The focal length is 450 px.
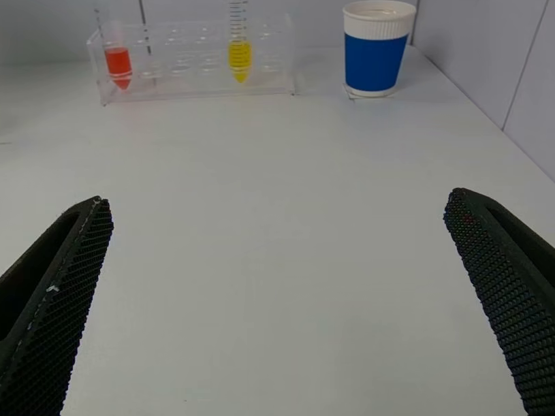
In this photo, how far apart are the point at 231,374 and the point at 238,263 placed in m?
0.088

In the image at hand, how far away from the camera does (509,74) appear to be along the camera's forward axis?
456 mm

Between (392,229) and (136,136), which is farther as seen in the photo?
(136,136)

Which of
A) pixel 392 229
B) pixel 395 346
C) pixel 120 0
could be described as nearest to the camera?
pixel 395 346

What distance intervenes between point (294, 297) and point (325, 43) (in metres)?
0.510

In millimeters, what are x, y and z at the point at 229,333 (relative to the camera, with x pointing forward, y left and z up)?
(263, 29, -75)

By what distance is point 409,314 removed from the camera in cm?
27.5

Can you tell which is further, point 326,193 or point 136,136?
point 136,136

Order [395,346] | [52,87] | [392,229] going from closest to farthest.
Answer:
1. [395,346]
2. [392,229]
3. [52,87]

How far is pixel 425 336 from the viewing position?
263 millimetres

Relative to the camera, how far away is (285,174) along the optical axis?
40.3 cm

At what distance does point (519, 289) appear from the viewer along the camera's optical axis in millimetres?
92

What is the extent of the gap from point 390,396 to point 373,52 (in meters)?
0.377

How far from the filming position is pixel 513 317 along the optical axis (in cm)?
9.4

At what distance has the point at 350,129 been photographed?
47.3 centimetres

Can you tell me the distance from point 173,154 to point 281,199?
0.130m

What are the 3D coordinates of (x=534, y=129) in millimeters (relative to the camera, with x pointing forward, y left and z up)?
(421, -232, 71)

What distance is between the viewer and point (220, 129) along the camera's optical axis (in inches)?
18.70

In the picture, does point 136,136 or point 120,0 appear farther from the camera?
point 120,0

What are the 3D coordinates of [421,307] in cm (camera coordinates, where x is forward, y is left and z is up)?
(28.0, -8.9, -6.2)

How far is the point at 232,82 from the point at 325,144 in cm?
16.6

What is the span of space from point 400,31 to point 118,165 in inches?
12.74

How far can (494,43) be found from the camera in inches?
18.94
